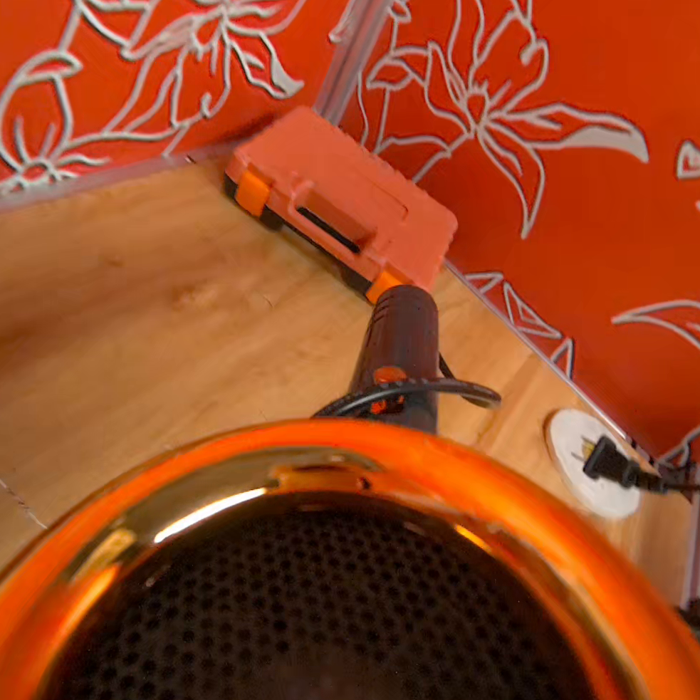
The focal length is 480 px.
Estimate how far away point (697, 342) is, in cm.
61.0
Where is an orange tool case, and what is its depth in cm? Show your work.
Pixel: (302, 176)
Opposite edges: (251, 139), (436, 274)
Apparent size = √((436 − 251)² + (274 − 139)²) = 229 px
Real size ≈ 26.2 cm
Distance = focal length × real size / apparent size = 480 × 26.2 / 229 = 54.9 cm
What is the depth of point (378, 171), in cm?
63.8
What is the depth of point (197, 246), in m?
0.508
